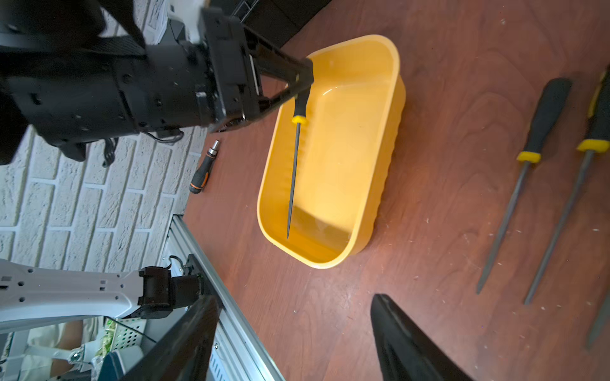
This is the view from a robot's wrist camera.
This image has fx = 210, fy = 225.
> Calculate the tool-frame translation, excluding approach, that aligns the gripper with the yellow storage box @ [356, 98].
3.3 in right, 2.3 in up
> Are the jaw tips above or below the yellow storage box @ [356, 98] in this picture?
below
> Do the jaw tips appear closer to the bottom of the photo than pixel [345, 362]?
nope
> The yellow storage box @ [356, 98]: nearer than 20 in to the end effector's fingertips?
yep
